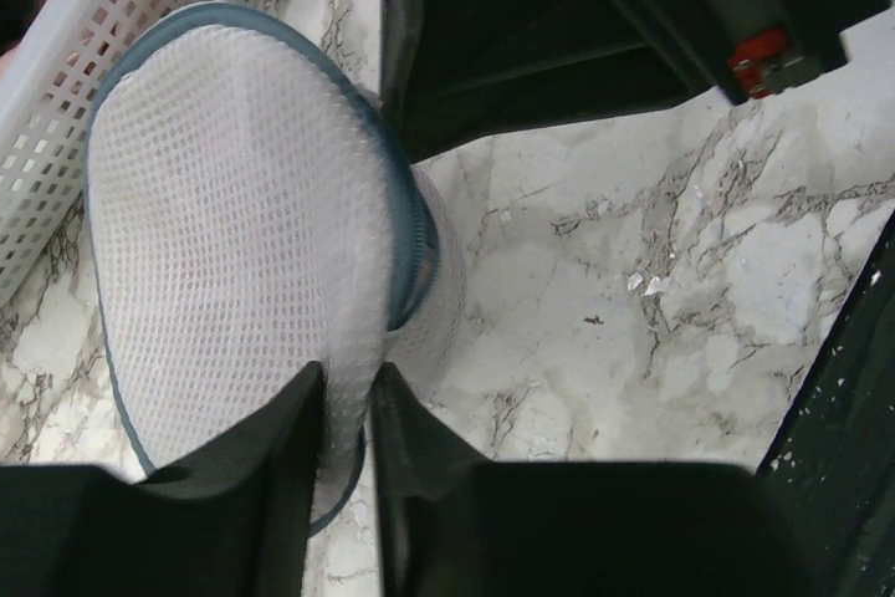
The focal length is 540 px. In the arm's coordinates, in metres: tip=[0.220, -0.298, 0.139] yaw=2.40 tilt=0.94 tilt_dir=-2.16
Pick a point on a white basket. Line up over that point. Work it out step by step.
White basket: pixel (6, 187)
Spot straight below the gripper: (404, 353)
Gap right in the picture ≈ -0.169 m
Gap up in the picture ≈ 0.076 m
Picture right, in the arm's axes = (cos(yaw), sin(yaw)) = (cos(2.40), sin(2.40)) = (-0.737, 0.675)
Picture up, in the arm's axes = (-sin(yaw), cos(yaw)) = (-0.675, -0.737)
Move = gap right × picture right + gap up × picture up = -0.169 × (-0.737, 0.675) + 0.076 × (-0.675, -0.737) = (0.073, -0.170) m
New position = tip + move = (0.220, -0.298) + (0.073, -0.170) = (0.293, -0.468) m
Length of the move = √(0.073² + (-0.170)²) = 0.185 m
Lined up to begin with (within 0.02 m)? 0.185 ≥ 0.02, so no
